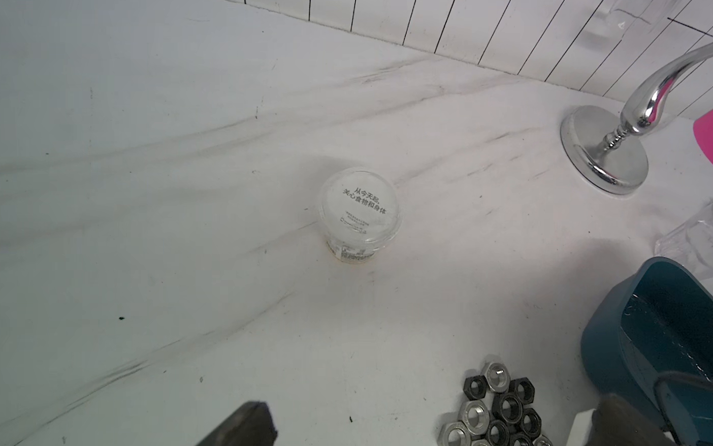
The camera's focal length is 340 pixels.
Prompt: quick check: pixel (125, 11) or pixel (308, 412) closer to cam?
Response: pixel (308, 412)

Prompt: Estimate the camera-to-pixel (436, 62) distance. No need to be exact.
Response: 481 mm

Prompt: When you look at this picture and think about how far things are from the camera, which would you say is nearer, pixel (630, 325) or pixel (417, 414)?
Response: pixel (417, 414)

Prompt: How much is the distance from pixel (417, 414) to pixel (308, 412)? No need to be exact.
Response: 87 mm

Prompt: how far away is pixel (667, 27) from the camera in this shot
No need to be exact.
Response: 444 mm

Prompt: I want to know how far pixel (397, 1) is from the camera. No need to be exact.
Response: 451 mm

